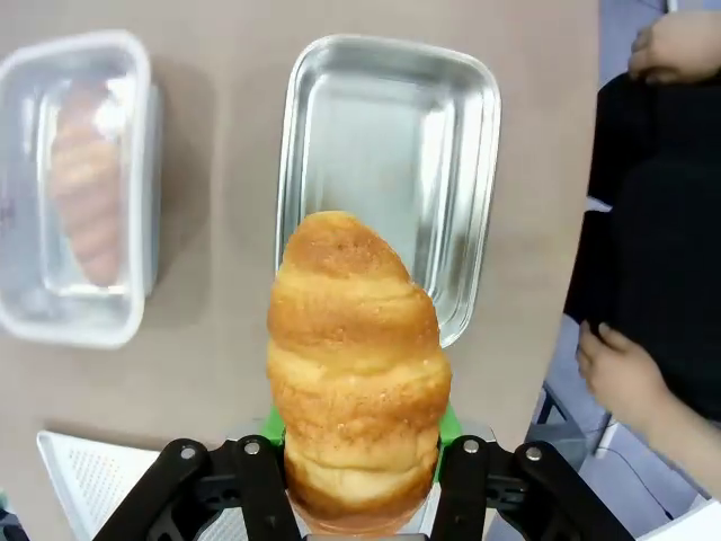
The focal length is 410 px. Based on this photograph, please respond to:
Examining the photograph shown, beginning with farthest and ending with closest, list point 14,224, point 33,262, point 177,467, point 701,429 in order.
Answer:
point 701,429 → point 33,262 → point 14,224 → point 177,467

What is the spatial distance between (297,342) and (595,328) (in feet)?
1.57

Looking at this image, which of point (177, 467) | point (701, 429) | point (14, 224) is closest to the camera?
point (177, 467)

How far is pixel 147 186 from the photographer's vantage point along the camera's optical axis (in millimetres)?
217

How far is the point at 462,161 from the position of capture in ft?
0.88

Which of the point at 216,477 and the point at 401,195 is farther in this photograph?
the point at 401,195

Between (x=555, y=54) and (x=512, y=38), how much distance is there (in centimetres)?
4.2

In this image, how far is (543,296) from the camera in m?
0.33

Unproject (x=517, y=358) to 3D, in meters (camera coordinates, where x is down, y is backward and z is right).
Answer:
(0.070, -0.342, 0.138)

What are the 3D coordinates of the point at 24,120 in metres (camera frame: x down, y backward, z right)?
(-0.119, -0.212, -0.252)

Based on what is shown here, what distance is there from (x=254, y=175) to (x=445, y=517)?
0.811 ft

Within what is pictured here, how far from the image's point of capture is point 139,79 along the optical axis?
18.6cm

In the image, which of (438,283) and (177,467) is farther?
(438,283)

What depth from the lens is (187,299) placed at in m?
0.28

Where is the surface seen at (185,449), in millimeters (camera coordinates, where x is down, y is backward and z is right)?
(45, -95, -47)

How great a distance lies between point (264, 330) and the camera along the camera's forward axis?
0.30m

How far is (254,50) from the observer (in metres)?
0.25

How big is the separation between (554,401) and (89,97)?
1.42 m

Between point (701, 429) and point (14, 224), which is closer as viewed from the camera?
point (14, 224)

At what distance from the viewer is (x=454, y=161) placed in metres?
0.28

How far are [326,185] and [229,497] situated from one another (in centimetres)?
22.3

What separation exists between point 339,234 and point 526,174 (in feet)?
0.81

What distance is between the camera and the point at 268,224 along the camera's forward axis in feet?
0.92
